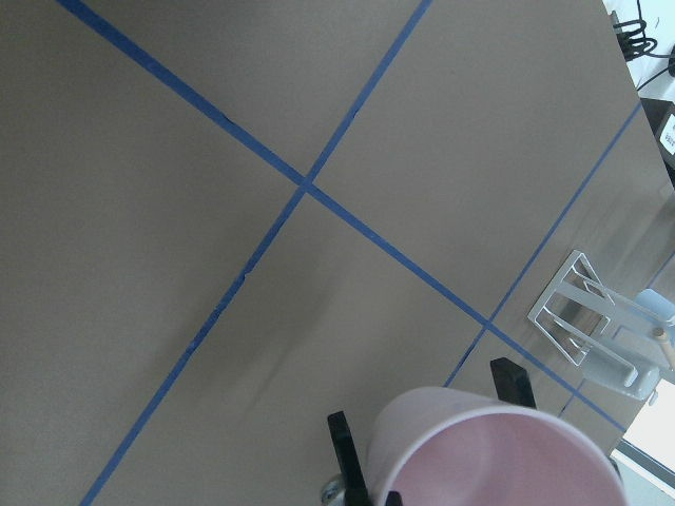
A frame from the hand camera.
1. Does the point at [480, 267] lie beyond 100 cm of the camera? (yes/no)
No
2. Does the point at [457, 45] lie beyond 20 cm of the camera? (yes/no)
Yes
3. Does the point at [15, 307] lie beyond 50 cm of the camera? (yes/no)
No
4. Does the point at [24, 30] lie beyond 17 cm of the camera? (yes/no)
Yes
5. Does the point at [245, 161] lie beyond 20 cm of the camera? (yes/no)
Yes
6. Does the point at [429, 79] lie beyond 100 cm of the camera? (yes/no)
No
